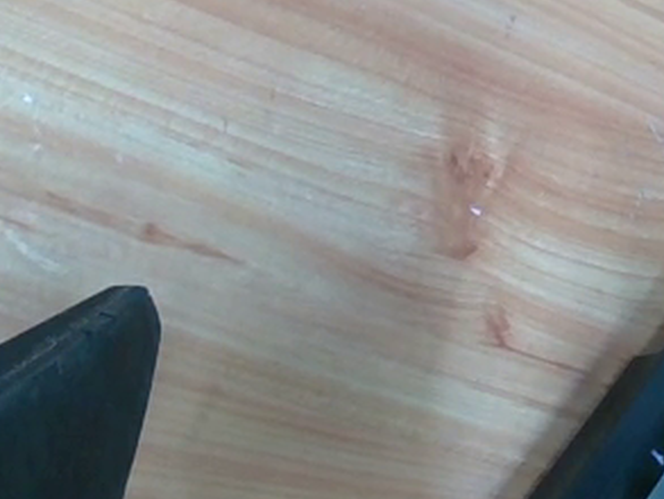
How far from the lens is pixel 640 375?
20.9 cm

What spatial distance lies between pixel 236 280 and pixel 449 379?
0.163 ft

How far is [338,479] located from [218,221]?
0.188 feet

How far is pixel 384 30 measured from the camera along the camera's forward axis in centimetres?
21.8

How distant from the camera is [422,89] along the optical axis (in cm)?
21.8

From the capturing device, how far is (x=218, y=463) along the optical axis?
0.195 meters

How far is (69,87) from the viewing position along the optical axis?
0.655 feet

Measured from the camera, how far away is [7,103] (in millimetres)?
196

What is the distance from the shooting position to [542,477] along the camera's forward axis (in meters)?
0.209

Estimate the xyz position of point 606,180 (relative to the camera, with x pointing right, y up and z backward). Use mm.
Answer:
(65, 16, -225)

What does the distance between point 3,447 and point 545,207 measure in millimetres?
145

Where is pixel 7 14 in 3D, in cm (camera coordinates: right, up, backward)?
(-6.4, 4.7, -19.9)

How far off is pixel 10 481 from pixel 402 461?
10.9 centimetres

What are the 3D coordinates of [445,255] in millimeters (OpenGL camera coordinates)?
(25, -1, -213)

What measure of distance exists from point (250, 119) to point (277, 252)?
0.095 ft

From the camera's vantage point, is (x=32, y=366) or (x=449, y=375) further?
(x=449, y=375)

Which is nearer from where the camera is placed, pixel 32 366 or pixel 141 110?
pixel 32 366

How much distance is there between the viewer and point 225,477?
0.195m

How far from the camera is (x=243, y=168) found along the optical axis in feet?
0.674

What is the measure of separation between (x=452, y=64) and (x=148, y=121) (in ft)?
0.226
